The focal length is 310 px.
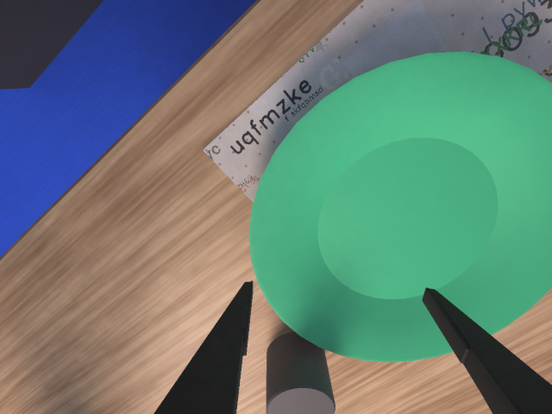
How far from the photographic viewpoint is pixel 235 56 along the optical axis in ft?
0.570

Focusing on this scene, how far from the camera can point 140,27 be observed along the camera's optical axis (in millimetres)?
753

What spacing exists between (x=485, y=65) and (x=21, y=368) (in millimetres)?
398

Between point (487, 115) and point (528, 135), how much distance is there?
28mm

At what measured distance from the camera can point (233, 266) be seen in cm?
22.7

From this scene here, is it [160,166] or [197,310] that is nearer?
[160,166]

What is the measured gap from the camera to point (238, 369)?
9.7 cm

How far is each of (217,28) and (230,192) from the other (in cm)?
70.8

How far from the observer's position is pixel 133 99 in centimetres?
81.7

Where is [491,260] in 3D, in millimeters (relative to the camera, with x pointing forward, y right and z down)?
(220, 153, 38)

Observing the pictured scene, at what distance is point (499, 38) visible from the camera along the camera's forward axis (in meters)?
0.172

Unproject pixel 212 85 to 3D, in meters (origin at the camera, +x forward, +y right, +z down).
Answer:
(0.179, -0.037, -0.070)

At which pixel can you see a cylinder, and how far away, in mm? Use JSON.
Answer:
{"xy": [297, 378], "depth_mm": 213}

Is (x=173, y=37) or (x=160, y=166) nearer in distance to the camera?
(x=160, y=166)

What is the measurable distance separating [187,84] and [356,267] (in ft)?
0.540

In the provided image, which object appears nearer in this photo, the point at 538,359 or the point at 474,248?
the point at 474,248

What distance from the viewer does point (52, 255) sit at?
221 millimetres

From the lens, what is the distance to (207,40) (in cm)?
76.8

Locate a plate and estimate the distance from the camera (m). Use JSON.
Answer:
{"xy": [410, 205], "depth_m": 0.205}
